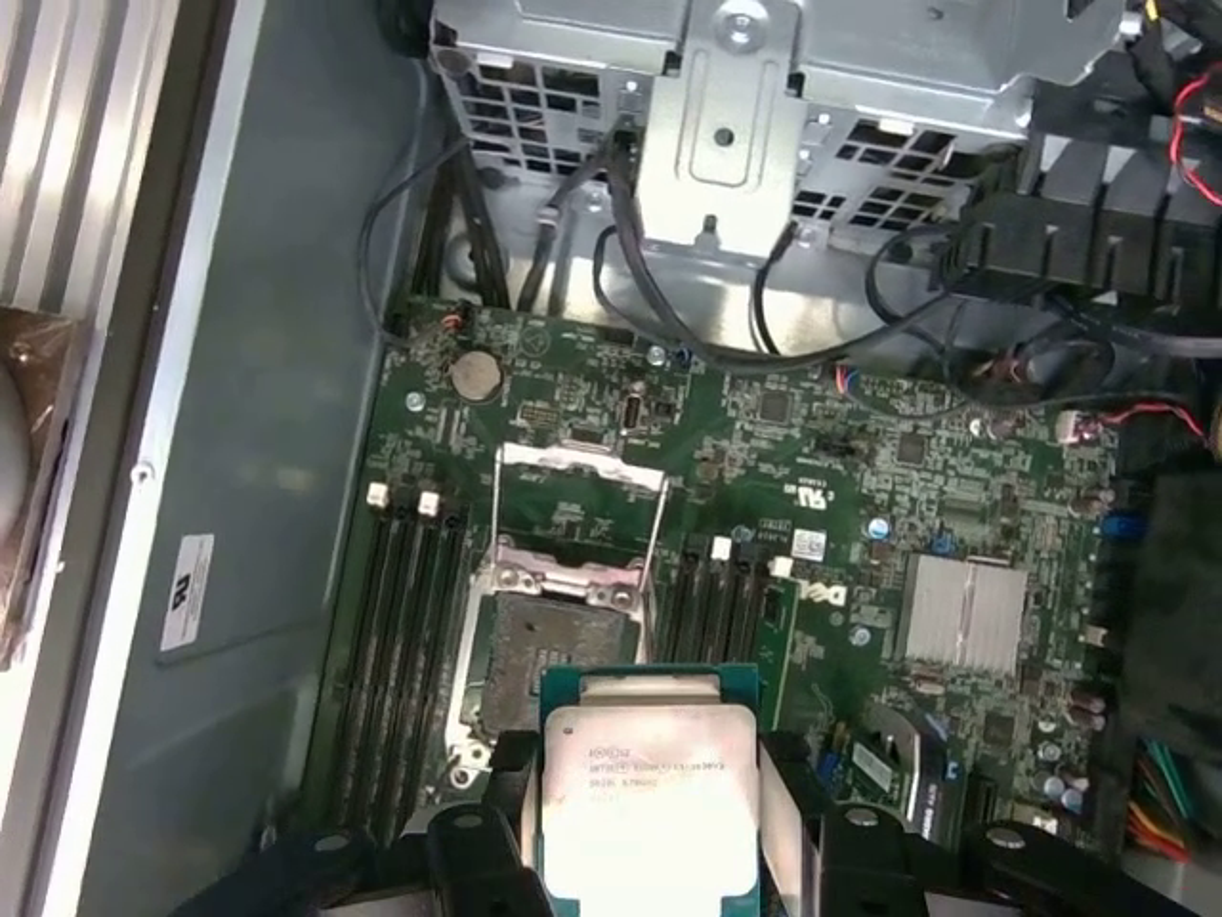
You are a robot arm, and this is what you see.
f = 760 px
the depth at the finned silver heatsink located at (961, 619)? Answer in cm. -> 29.6 cm.
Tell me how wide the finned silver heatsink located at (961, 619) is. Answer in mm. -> 47 mm.
